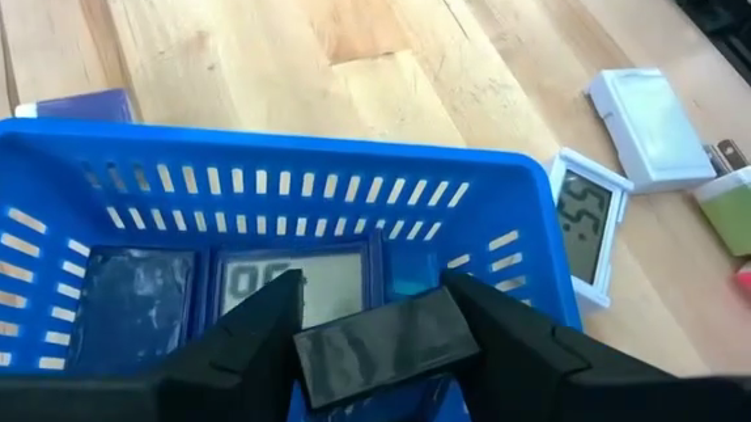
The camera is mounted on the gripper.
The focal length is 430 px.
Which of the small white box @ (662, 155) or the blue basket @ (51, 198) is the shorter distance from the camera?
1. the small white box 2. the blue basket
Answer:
2
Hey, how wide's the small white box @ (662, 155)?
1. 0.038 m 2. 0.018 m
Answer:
1
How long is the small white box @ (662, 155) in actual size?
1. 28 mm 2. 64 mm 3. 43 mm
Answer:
2
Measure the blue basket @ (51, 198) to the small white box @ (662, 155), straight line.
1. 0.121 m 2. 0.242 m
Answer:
2
